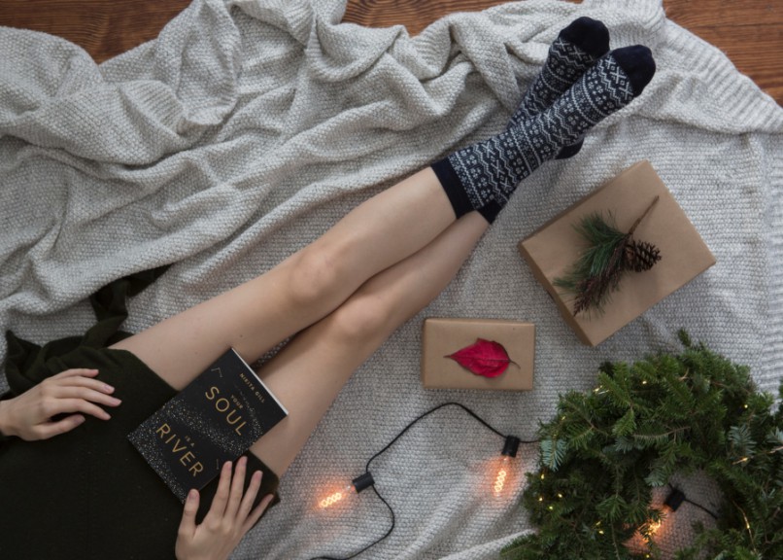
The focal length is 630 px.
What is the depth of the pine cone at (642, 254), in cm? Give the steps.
Edges: (624, 256), (661, 256)
Real size ≈ 6.5 cm
Size in the image = 661 − 624 = 37 px
Depth = focal length × real size / size in the image = 630 × 6.5 / 37 = 110.7 cm
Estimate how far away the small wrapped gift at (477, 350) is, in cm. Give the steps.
Edges: (421, 352), (535, 355)
Real size ≈ 20.5 cm
Size in the image = √((535 − 421)² + (355 − 352)²) = 114 px
Depth = focal length × real size / size in the image = 630 × 20.5 / 114 = 113.3 cm
